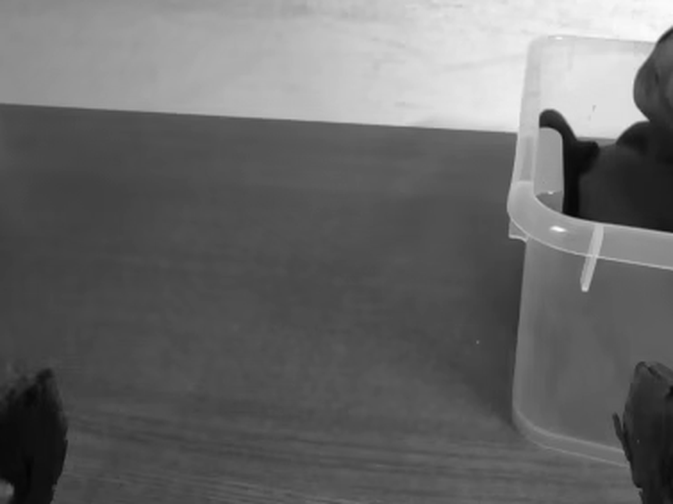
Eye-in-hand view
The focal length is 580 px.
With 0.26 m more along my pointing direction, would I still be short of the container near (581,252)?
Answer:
nope
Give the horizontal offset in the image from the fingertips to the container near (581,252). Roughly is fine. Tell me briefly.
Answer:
Close to 0.08 m to the right.
